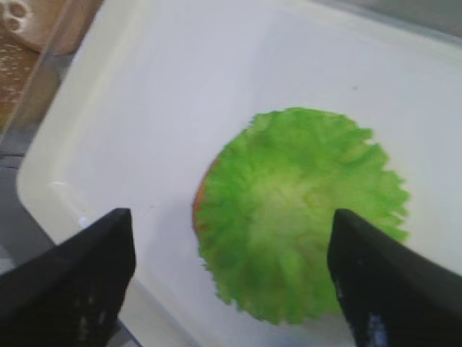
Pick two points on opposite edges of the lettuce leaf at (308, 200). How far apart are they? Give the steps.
True size ≈ 12.4 cm
Edges: (219, 296), (372, 132)
Size in the image = √((372 − 219)² + (296 − 132)²) = 224 px
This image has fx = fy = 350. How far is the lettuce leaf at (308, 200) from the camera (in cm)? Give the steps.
Depth = focal length × true size ÷ size in the image = 350 × 12.4 ÷ 224 = 19.4 cm
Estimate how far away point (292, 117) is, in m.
0.193
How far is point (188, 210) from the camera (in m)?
0.247
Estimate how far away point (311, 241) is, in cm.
18.4
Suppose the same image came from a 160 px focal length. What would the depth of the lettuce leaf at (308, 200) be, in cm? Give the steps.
Depth = focal length × true size ÷ size in the image = 160 × 12.4 ÷ 224 = 8.9 cm
